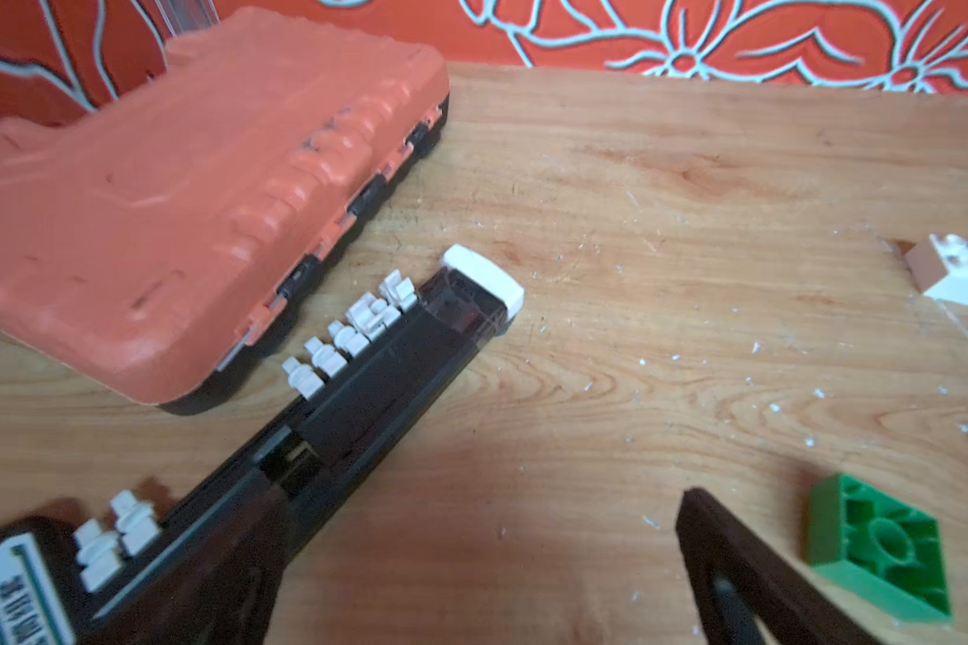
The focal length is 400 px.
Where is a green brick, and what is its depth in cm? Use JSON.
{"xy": [874, 540], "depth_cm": 14.6}
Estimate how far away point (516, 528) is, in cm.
15.8
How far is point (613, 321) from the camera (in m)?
0.221
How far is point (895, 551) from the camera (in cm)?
14.7
